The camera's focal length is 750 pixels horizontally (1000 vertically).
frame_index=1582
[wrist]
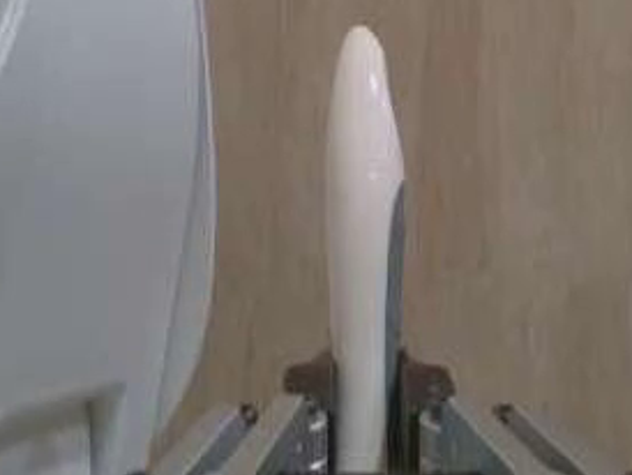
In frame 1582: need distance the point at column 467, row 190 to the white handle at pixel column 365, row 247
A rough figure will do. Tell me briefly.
Roughly 391 mm.
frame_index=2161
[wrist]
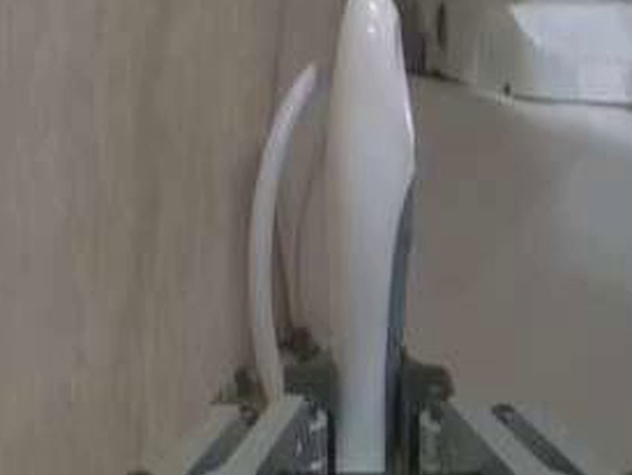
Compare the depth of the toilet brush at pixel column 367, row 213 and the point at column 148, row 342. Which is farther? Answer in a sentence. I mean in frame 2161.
The point at column 148, row 342 is deeper.
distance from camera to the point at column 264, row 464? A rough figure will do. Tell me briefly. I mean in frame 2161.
143 mm.
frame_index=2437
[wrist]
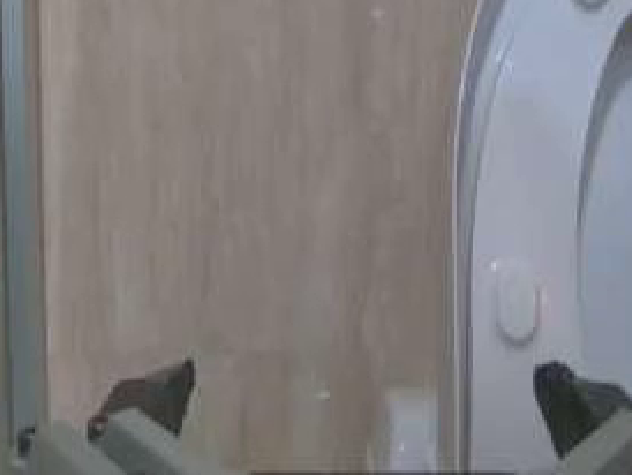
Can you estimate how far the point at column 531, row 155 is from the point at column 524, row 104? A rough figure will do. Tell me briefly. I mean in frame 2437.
Roughly 31 mm.
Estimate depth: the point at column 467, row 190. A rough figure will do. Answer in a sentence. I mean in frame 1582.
It's about 570 mm away.
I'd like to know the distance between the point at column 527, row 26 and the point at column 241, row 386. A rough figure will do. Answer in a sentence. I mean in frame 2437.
That's roughly 487 mm.
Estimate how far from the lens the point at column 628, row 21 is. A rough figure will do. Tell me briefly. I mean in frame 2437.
Approximately 581 mm.
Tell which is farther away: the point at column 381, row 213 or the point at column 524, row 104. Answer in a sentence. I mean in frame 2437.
The point at column 381, row 213 is farther.
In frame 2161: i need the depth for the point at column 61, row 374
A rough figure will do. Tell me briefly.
Estimated at 772 mm.
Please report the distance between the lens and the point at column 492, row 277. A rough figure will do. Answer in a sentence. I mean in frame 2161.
The point at column 492, row 277 sits about 427 mm away.
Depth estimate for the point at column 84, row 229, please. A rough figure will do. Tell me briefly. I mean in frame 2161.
About 754 mm from the camera.
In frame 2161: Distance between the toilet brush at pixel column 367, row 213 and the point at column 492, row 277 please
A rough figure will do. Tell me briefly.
275 mm
